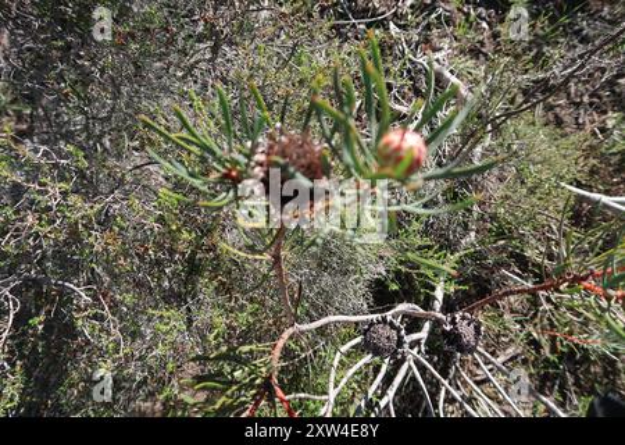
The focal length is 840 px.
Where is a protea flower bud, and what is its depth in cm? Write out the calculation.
Position in the image: (400, 150)
Edges: (378, 150), (427, 150)
Apparent size = 427 − 378 = 49 px
Real size ≈ 2.2 cm
Depth = focal length × real size / apparent size = 840 × 2.2 / 49 = 37.7 cm
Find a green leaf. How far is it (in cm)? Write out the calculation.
Position in the image: (461, 170)
Edges: (422, 177), (500, 162)
Apparent size = √((500 − 422)² + (177 − 162)²) = 79 px
Real size ≈ 3.8 cm
Depth = focal length × real size / apparent size = 840 × 3.8 / 79 = 40.4 cm
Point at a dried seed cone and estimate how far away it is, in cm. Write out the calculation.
Position in the image: (288, 155)
Edges: (253, 159), (320, 155)
Apparent size = √((320 − 253)² + (159 − 155)²) = 67 px
Real size ≈ 3.3 cm
Depth = focal length × real size / apparent size = 840 × 3.3 / 67 = 41.4 cm
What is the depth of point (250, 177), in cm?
41.5
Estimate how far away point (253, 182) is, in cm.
42.2
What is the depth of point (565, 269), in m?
0.531
